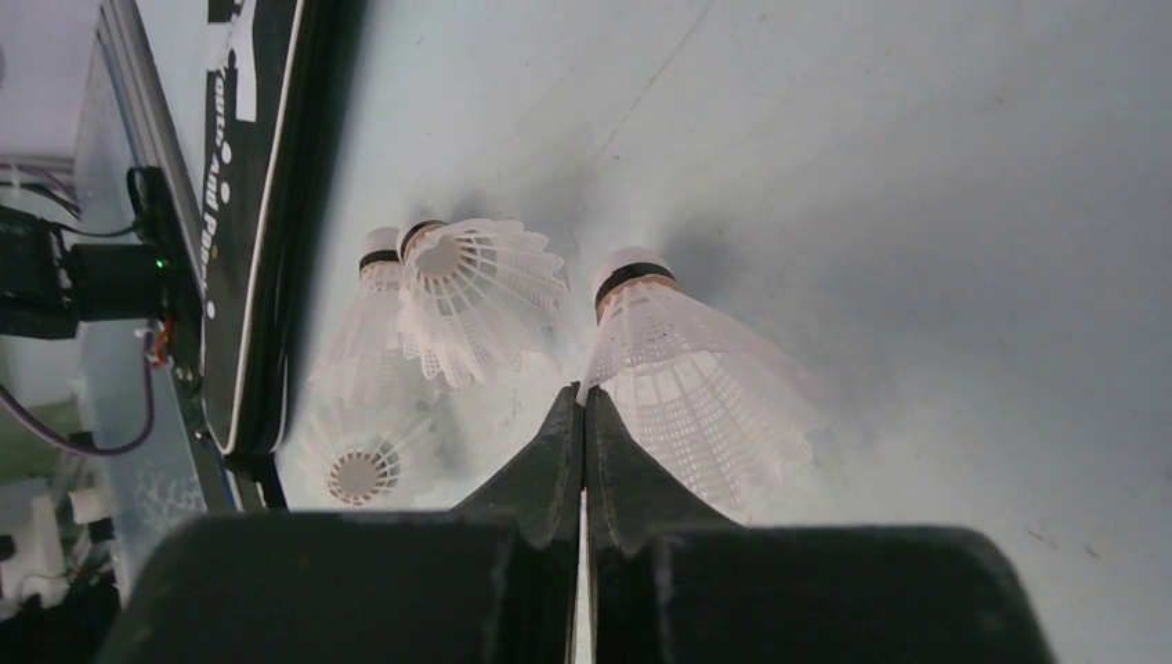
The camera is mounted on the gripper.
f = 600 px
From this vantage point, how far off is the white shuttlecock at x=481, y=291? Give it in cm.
23 centimetres

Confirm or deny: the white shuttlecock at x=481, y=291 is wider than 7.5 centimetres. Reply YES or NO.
NO

